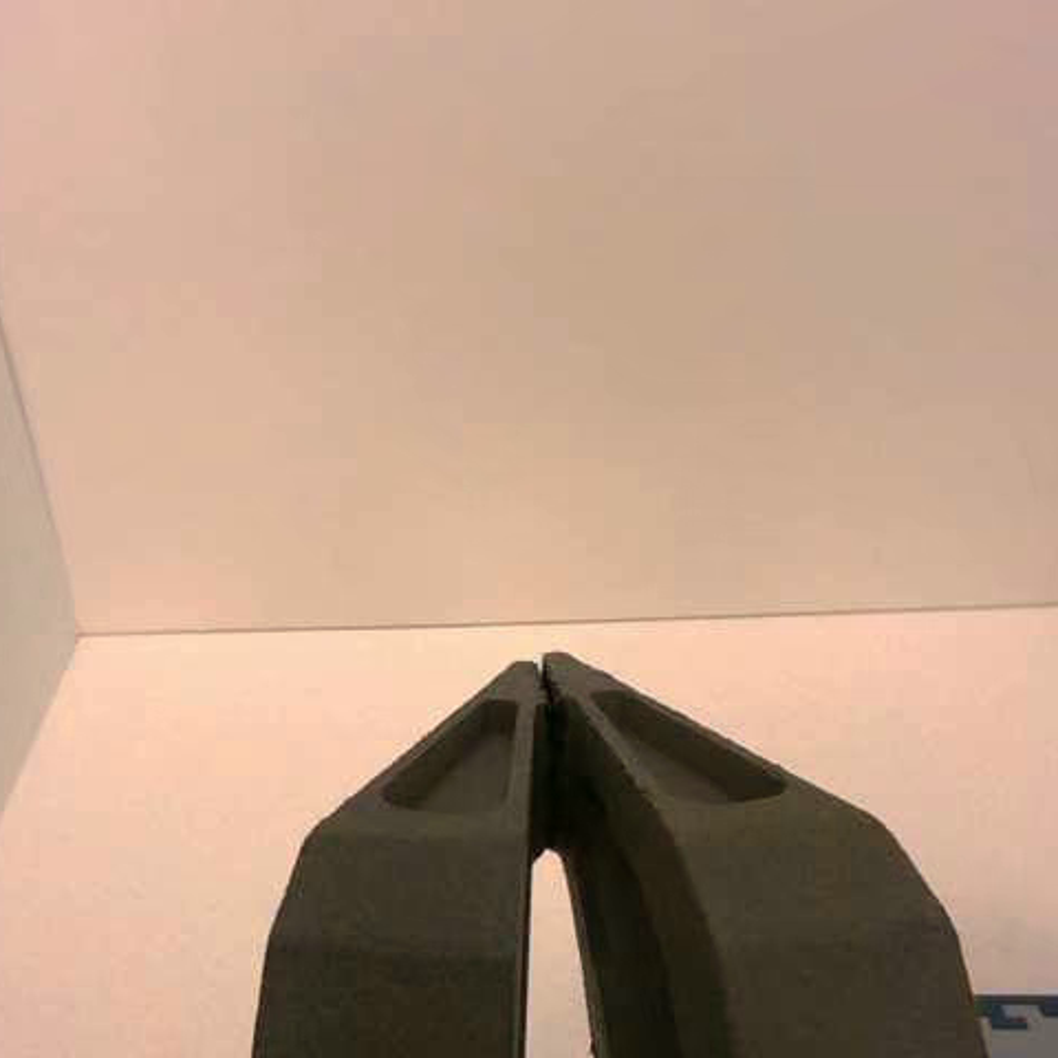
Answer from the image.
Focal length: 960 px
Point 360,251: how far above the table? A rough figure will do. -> 11 inches.
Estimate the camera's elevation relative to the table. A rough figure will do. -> 20 inches.
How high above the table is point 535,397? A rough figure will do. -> 8 inches.
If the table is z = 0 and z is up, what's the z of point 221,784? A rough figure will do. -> 0 inches.
